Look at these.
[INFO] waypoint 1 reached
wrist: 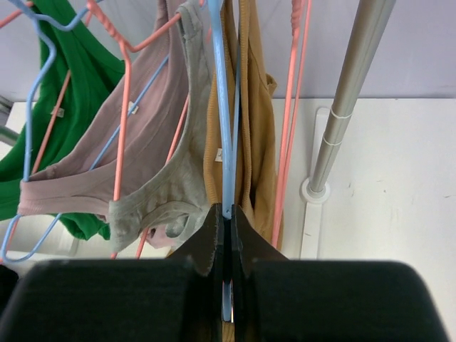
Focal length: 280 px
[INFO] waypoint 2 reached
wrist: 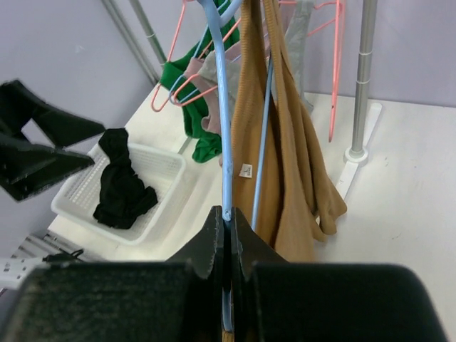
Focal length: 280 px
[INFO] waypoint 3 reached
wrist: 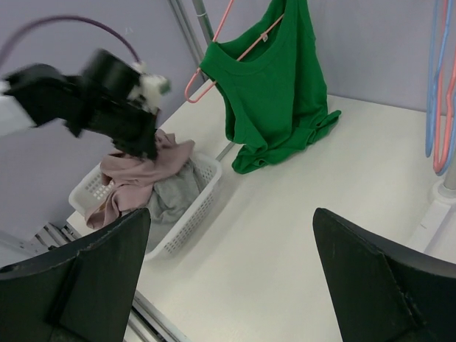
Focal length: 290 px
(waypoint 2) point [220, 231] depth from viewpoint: 10.4 cm
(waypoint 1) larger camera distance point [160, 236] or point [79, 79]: point [160, 236]
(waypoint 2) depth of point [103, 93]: 99.1 cm
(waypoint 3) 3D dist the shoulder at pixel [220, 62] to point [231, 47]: 4.4 cm
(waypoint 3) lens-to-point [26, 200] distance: 78.7 cm
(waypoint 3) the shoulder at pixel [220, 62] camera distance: 48.0 cm
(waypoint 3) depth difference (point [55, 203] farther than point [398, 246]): 75.7 cm
